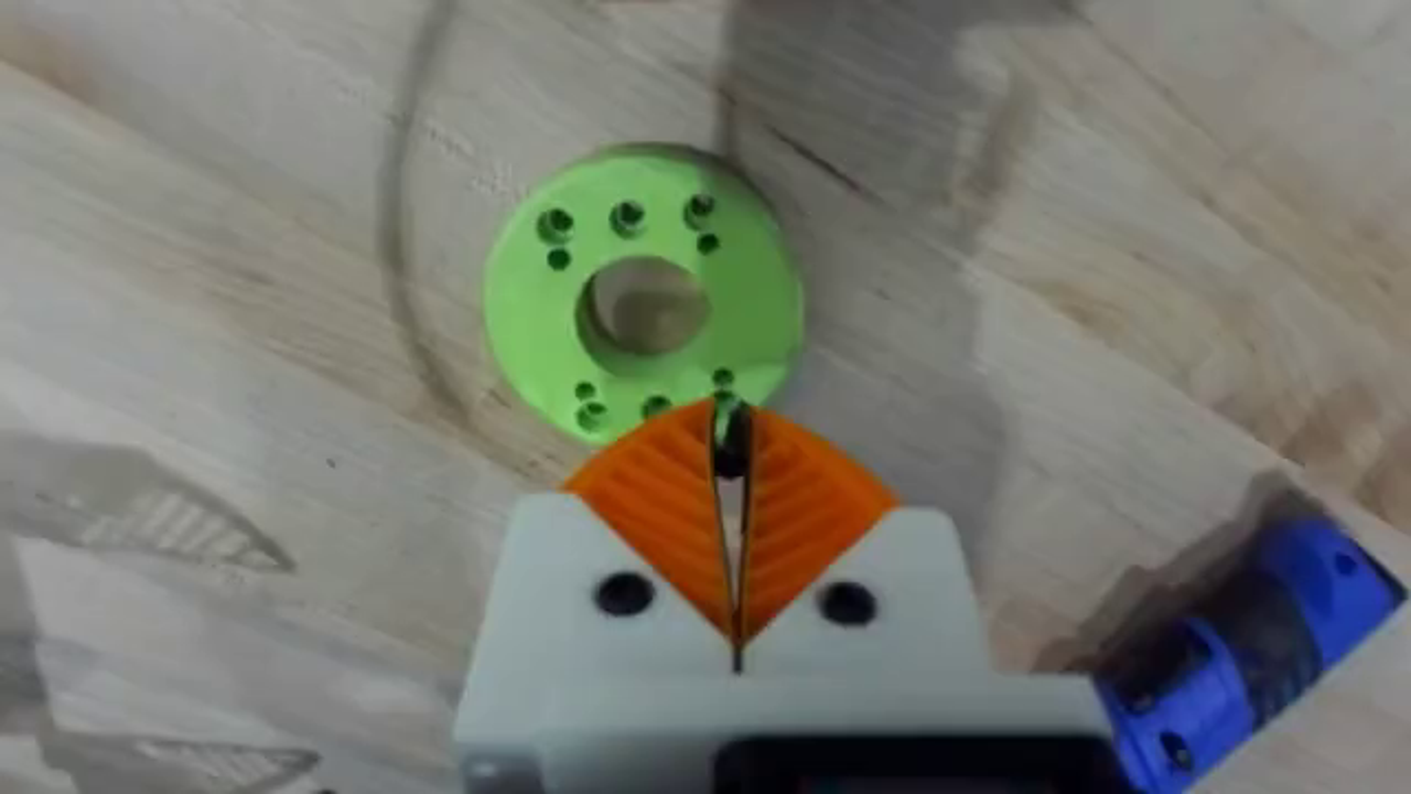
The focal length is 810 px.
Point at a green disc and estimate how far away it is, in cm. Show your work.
Location: (640, 206)
Edges: (488, 327), (785, 251)
Size in the image = sqrt((785 - 488)**2 + (327 - 251)**2) = 307 px
Real size ~ 8.4 cm
Depth = focal length * real size / size in the image = 810 * 8.4 / 307 = 22.2 cm
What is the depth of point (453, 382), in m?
0.25
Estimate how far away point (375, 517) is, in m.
0.28
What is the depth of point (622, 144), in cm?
21.9
